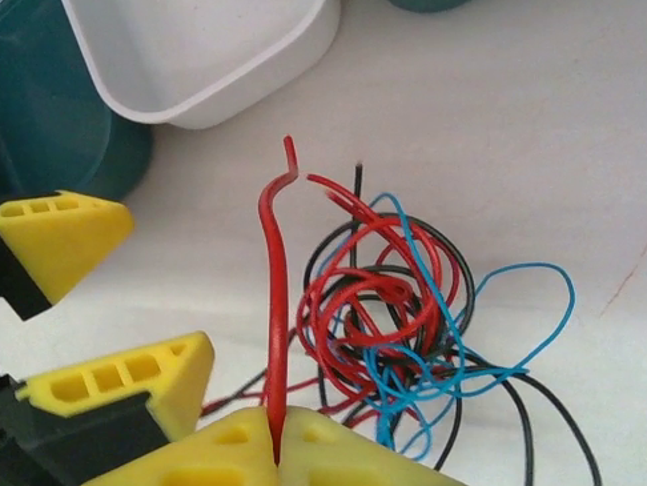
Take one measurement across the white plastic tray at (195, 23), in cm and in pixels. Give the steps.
Actual size ≈ 16.5 cm
Edges: (75, 29), (336, 29)
Size in the image = 336 - 75 = 261 px
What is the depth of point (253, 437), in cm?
7.9
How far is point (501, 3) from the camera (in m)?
0.300
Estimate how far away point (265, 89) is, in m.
0.333
